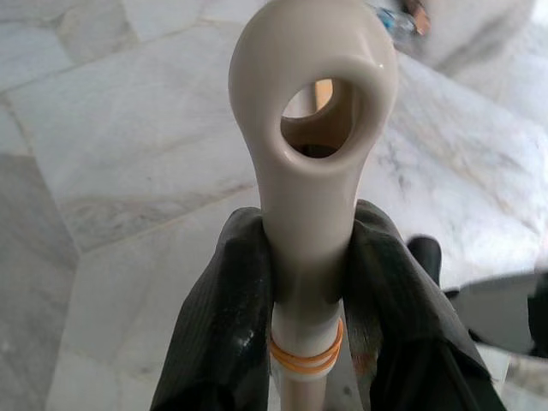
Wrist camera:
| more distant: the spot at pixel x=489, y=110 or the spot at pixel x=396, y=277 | The spot at pixel x=489, y=110. |
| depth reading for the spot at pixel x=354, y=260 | 7.6cm. |
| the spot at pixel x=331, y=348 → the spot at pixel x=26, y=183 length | 70.5cm. |
